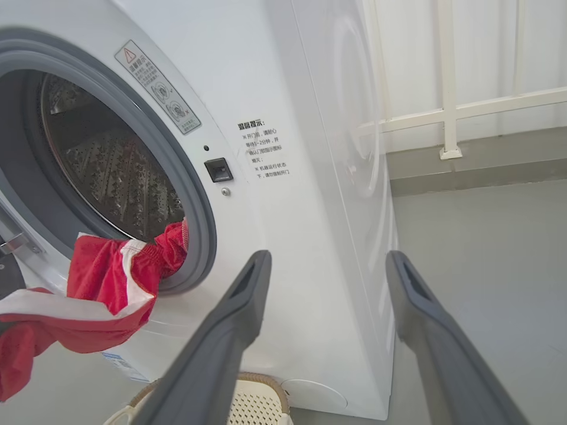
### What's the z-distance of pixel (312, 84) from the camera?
22.4 cm.

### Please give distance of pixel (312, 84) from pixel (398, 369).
48.5 cm.

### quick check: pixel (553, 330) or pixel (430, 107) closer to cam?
Pixel (553, 330).

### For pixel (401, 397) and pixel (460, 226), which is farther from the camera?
Pixel (460, 226).

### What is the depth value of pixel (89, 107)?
52.1 cm.

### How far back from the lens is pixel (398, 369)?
47.7 cm.

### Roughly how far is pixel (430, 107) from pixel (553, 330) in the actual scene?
67.1 cm.

